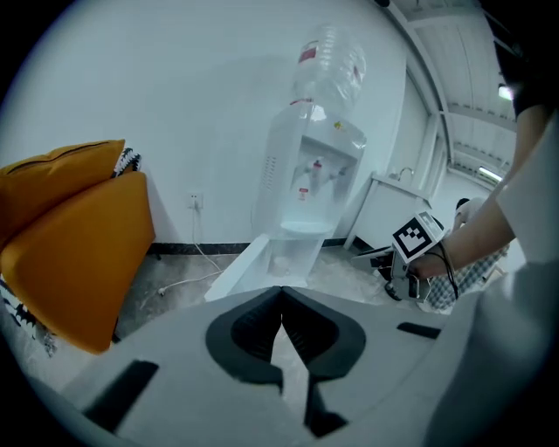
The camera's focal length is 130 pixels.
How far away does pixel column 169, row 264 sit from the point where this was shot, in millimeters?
About 670 millimeters
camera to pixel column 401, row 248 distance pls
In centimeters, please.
About 17.9 centimeters
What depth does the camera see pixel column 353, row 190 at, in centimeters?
About 101.3 centimeters
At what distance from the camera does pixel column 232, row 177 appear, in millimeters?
About 652 millimeters
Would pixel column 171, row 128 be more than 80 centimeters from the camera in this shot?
No
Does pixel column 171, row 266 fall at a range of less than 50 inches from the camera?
Yes
